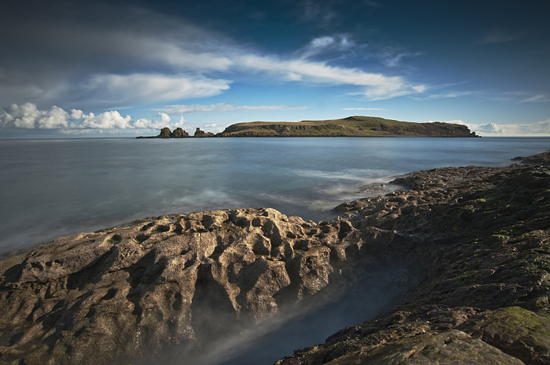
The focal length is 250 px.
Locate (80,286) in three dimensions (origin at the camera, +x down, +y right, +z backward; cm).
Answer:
(266, -495, -648)

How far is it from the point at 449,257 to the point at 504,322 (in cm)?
361

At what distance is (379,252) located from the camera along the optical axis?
783cm

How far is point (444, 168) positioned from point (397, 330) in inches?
1181

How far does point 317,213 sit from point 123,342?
1155 cm

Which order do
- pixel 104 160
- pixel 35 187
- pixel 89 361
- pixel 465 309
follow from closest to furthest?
pixel 465 309, pixel 89 361, pixel 35 187, pixel 104 160

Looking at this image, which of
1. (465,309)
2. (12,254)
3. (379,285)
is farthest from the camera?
(12,254)

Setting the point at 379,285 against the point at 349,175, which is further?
the point at 349,175

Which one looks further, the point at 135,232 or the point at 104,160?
the point at 104,160

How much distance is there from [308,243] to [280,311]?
2068 millimetres

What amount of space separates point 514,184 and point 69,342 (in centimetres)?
1268

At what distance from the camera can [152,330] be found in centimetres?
570

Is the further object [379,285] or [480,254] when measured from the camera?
[379,285]

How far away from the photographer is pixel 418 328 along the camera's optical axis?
11.8ft

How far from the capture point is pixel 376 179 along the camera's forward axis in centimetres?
2675

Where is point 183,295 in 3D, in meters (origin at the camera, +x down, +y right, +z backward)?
(2.74, -2.21, -6.15)

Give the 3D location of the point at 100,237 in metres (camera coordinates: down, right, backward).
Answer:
(1.61, -5.08, -7.40)

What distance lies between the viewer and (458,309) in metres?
3.92

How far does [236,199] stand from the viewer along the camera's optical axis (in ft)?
62.3

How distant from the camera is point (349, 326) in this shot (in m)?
4.78

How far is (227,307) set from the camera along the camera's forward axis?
625cm

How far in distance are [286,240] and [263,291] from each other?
5.51 feet

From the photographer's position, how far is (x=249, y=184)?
2453cm
